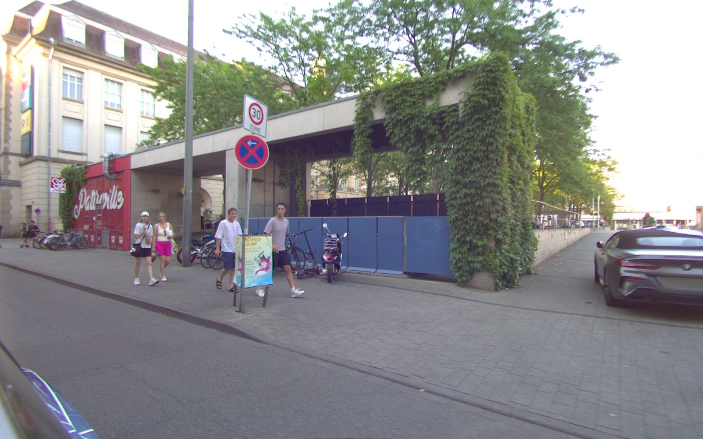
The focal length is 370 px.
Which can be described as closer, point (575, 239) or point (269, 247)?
point (269, 247)

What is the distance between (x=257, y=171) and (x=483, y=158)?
9672mm

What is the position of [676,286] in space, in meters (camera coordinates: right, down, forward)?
(4.95, 0.99, 5.46)

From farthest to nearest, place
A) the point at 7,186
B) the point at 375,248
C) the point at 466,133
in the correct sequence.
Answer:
the point at 7,186 → the point at 375,248 → the point at 466,133

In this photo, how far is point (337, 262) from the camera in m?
8.78

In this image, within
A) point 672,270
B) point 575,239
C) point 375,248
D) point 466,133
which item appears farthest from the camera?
point 575,239

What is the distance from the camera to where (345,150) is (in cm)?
1479

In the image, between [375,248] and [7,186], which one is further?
[7,186]

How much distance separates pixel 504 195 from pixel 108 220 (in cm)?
2144

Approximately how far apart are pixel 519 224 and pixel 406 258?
284 centimetres

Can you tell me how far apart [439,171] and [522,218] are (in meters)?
2.32

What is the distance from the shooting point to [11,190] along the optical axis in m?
35.0

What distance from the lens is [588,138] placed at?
1624cm

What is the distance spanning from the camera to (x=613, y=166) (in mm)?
37073

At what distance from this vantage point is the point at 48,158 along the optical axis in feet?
107

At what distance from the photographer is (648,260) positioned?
228 inches

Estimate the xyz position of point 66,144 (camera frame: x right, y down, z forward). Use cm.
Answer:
(-2616, -671, 3419)

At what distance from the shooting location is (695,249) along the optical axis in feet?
17.9

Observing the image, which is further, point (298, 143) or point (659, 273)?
point (298, 143)

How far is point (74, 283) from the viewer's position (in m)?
9.32

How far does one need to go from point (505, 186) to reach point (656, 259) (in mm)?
2921

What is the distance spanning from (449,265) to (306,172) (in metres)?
9.45

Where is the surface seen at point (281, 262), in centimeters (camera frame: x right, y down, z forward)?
(-130, 86, 730)
